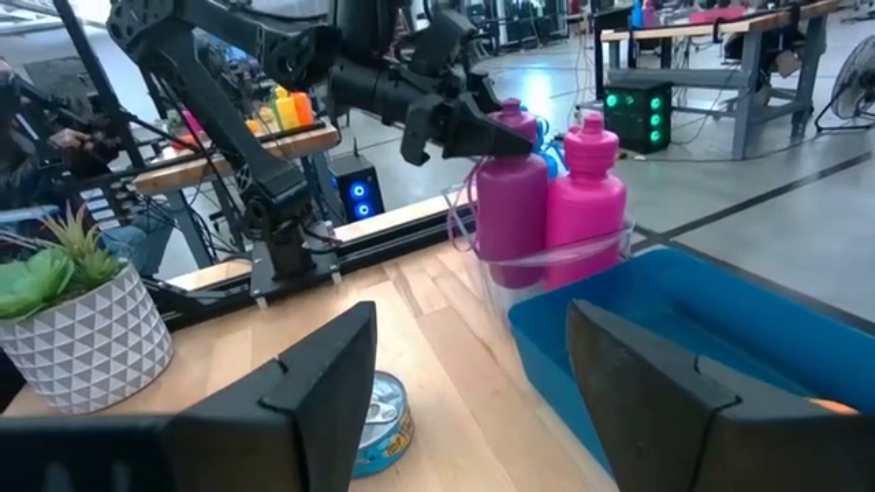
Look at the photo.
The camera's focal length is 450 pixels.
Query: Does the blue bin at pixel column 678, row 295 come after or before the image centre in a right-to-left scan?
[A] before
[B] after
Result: [A]
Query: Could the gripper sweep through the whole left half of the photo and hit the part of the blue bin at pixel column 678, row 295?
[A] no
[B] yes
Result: [A]
